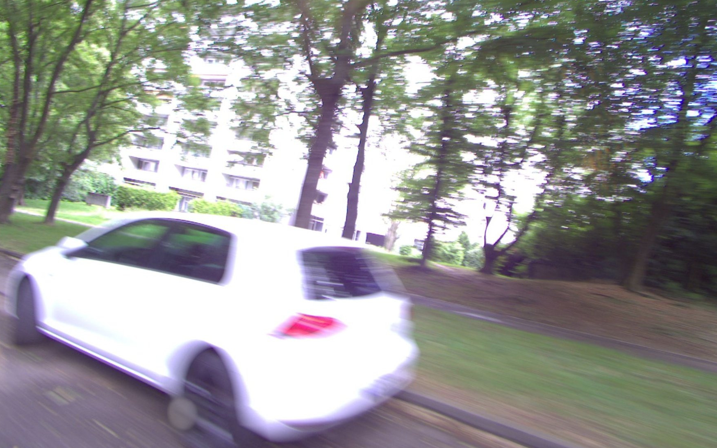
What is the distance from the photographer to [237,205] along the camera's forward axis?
41514 millimetres

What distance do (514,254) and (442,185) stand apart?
6561 millimetres

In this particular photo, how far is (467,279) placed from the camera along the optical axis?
14.7 meters

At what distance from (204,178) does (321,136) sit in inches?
1754

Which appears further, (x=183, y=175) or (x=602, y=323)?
(x=183, y=175)

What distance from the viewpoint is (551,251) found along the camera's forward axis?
54.1 ft

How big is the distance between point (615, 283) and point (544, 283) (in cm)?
245

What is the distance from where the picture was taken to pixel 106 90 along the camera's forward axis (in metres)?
15.3

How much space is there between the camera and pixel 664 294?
12.6 m

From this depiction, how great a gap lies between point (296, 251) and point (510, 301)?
34.3ft

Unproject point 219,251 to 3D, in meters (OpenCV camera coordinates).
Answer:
(-0.96, 0.18, 2.83)

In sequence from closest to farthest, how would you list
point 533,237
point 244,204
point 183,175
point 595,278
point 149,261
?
point 149,261 → point 595,278 → point 533,237 → point 244,204 → point 183,175

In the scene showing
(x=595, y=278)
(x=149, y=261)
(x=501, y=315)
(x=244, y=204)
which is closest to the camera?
(x=149, y=261)

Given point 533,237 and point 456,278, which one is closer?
point 456,278

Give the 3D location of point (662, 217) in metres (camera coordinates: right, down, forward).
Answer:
(9.97, -0.20, 12.86)

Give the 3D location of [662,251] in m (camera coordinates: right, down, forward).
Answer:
(11.09, 0.98, 14.32)

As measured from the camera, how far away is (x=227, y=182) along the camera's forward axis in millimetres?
48046

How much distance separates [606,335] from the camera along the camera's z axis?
923 cm

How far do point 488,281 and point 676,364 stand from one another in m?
7.43

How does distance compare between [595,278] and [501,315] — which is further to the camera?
[595,278]

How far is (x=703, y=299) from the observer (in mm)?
12288

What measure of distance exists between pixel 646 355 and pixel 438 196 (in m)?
8.93

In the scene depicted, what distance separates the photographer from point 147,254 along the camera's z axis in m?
3.13
